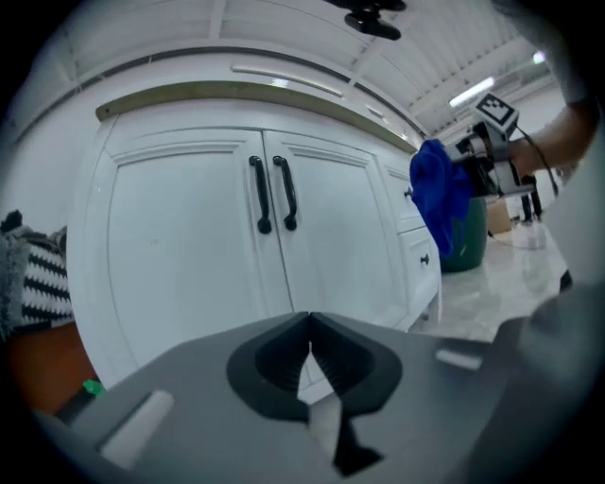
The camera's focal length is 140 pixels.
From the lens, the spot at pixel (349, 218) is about 259 mm away.
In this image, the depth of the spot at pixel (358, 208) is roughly 276 mm.
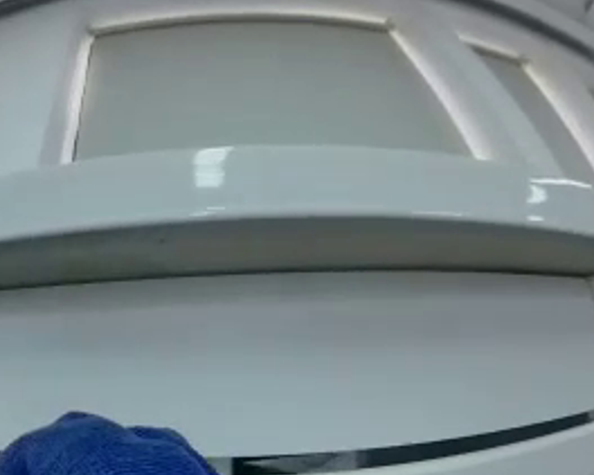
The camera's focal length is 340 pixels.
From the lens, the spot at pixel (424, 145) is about 1368 mm away.
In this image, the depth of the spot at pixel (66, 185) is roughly 138 mm.
